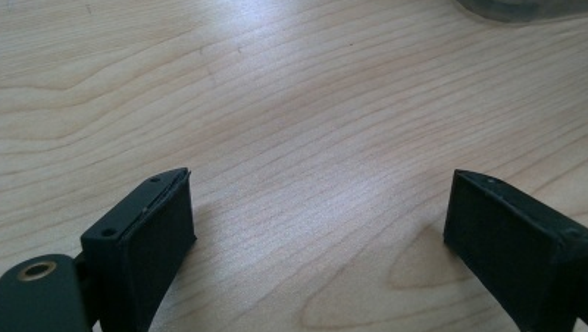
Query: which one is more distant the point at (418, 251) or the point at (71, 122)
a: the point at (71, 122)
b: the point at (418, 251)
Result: a: the point at (71, 122)
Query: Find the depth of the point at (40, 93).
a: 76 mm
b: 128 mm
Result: b: 128 mm
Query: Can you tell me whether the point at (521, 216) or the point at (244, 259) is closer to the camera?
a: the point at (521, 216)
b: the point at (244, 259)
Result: a: the point at (521, 216)
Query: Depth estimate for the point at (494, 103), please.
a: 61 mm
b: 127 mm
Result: b: 127 mm
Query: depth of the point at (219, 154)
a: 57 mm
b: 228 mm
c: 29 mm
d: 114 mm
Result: d: 114 mm
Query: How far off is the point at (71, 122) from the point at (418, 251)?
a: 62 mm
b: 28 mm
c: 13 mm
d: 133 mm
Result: d: 133 mm
